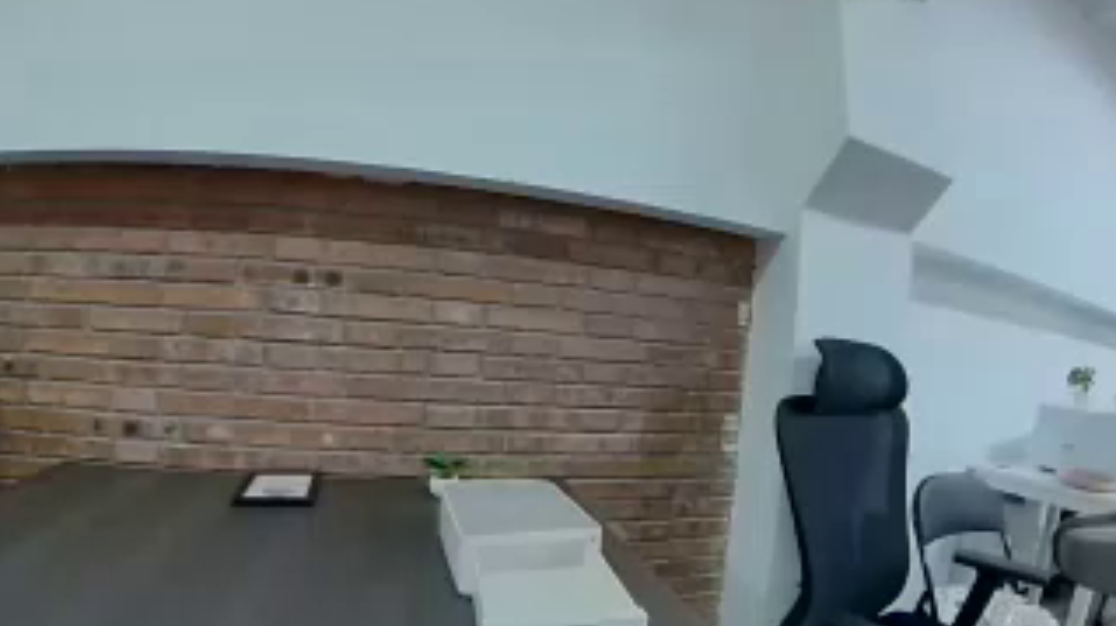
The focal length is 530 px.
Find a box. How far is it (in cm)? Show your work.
Position in the image: (533, 550)
Endpoints: (450, 565), (602, 547)
Size in the image = sqrt((602 - 450)^2 + (565 - 547)^2) = 153 px
Physical size: about 21.0 cm
Distance = focal length * physical size / size in the image = 530 * 21.0 / 153 = 72.7 cm
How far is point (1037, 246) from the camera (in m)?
1.580
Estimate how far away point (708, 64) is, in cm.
114.1
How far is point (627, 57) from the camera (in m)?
1.081
